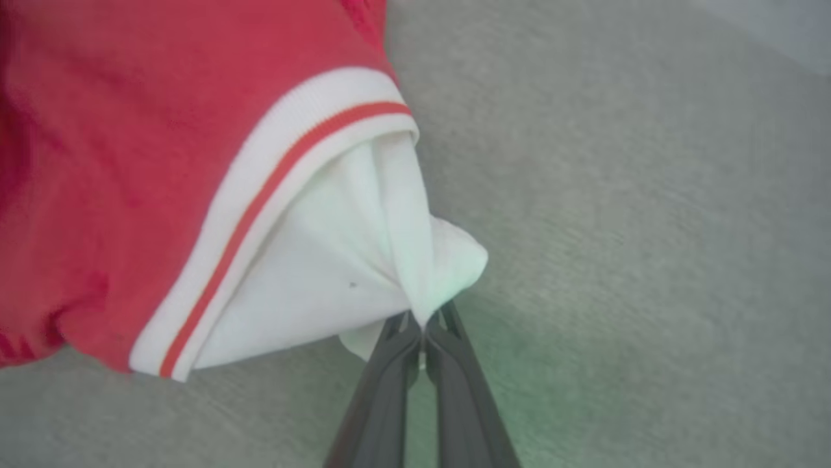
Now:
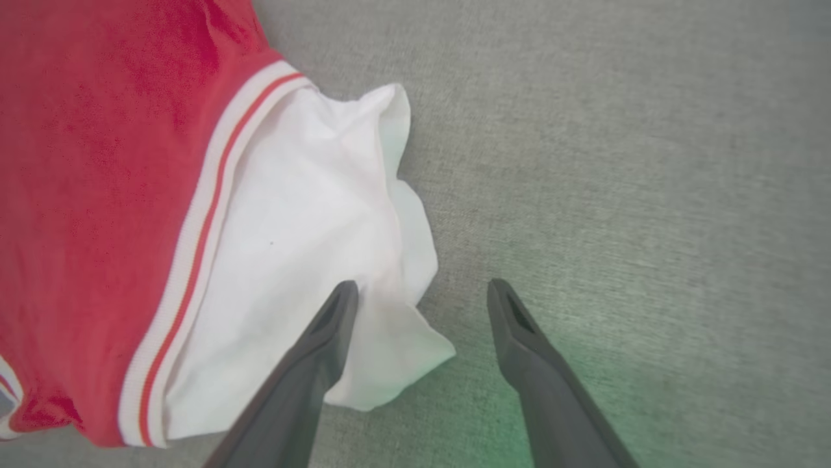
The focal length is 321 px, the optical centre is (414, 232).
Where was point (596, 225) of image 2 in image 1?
[613, 394]
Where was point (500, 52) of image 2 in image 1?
[564, 180]
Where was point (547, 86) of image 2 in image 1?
[600, 232]
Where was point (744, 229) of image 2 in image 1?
[726, 423]
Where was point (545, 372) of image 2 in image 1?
on the gripper
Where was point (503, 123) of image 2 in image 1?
[553, 261]
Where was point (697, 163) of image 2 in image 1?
[706, 350]
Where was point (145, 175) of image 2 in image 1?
[157, 235]
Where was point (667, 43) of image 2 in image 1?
[707, 217]
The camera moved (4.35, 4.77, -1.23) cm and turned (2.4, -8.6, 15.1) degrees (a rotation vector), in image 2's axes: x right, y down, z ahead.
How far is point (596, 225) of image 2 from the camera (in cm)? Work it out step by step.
Match in image 1: (613, 394)
Lens distortion: small
Without the rotation = (613, 394) rotated by (-2.4, 8.6, -15.1) degrees = (737, 360)
Disparity in x = 737 - 596 = 141 px
Pixels from centre = 737 - 414 = 323 px
Depth = (focal length * move right - pixels from centre * move ahead) / disparity = (321 * 4.35 - 323 * (-1.23)) / 141 = (1396.35 - (-397.29)) / 141 = 1793.64 / 141 = 12.7 cm
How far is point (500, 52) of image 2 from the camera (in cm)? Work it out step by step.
Match in image 1: (564, 180)
Lens distortion: small
Without the rotation = (564, 180) rotated by (-2.4, 8.6, -15.1) degrees = (606, 143)
Disparity in x = 606 - 500 = 106 px
Pixels from centre = 606 - 414 = 192 px
Depth = (focal length * move right - pixels from centre * move ahead) / disparity = (321 * 4.35 - 192 * (-1.23)) / 106 = (1396.35 - (-236.16)) / 106 = 1632.51 / 106 = 15.4 cm
